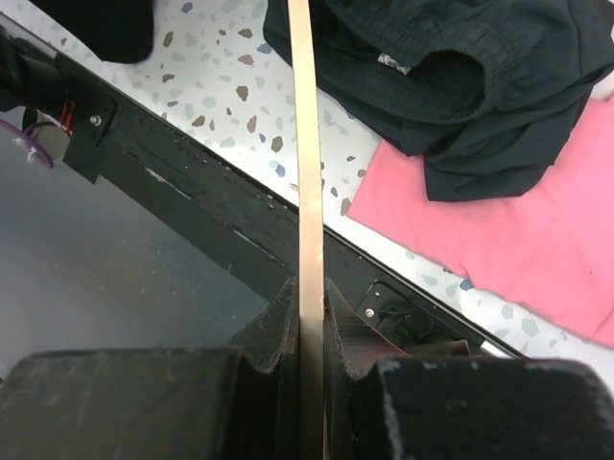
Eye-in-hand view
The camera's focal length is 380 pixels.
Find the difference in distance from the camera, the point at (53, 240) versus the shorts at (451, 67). From the viewpoint, the point at (53, 240) is farther than the shorts at (451, 67) by approximately 0.228 metres.
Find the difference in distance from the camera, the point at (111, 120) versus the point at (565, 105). From the viewpoint, the point at (111, 120) is farther than the point at (565, 105) by approximately 0.206 metres.
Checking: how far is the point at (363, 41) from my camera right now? The range from the camera to the point at (363, 41) is 0.368 metres.
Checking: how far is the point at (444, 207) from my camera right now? The z-distance from the camera to the point at (444, 207) is 0.394 metres.
